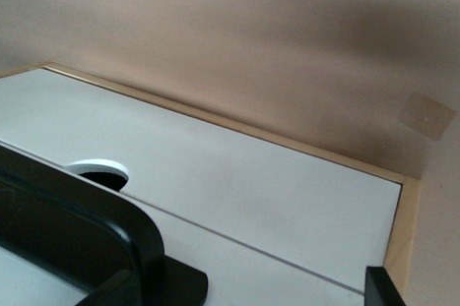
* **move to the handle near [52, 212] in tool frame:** Left: 85 mm, up: 27 mm, back: 1 mm.
